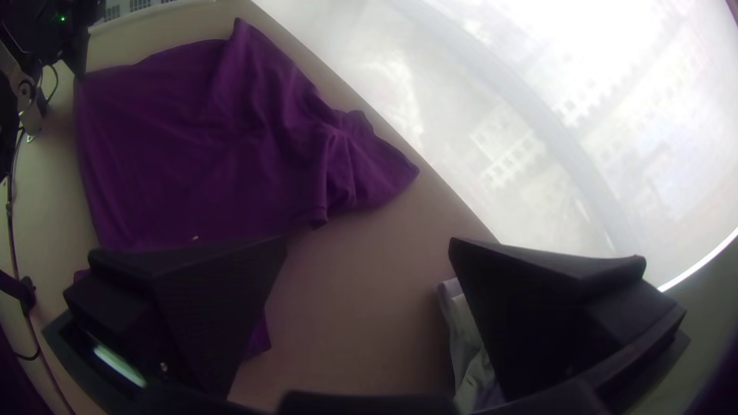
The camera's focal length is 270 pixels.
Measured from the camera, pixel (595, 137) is 42.0 centimetres away.
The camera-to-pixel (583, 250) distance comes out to 50.4 centimetres.
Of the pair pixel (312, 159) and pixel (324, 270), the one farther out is pixel (312, 159).
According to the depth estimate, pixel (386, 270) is 34.6 centimetres from the camera.
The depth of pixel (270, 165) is 35.5 centimetres.
